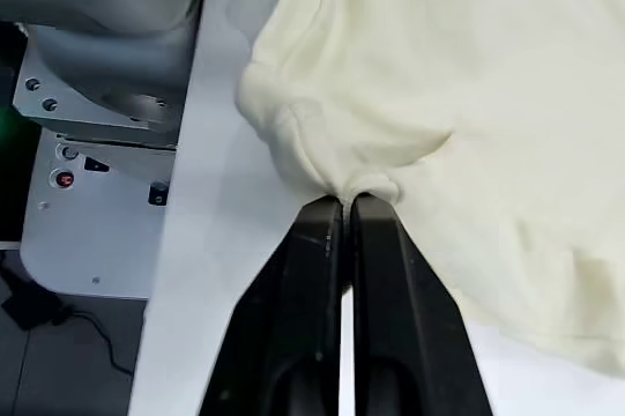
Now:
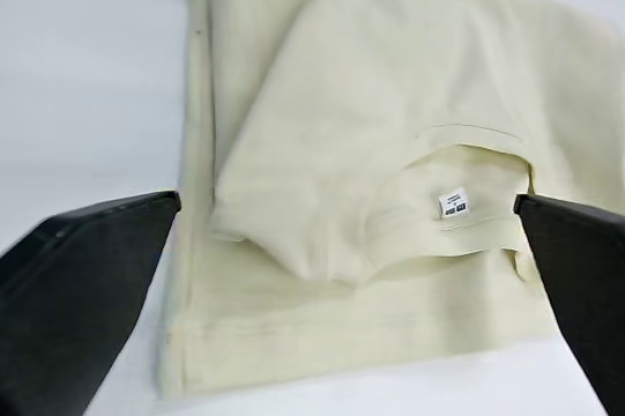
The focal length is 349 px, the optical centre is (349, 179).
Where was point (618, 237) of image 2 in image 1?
on the gripper
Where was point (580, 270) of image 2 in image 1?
on the gripper
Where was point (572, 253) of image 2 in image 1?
on the gripper
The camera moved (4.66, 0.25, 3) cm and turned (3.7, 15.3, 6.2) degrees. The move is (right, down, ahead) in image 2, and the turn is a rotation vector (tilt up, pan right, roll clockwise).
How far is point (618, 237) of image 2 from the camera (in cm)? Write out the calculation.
Match in image 1: it moves with the camera, so can't triangulate
Estimated depth: about 6.3 cm
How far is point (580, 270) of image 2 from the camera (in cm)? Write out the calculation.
Match in image 1: it moves with the camera, so can't triangulate
Estimated depth: about 7.2 cm
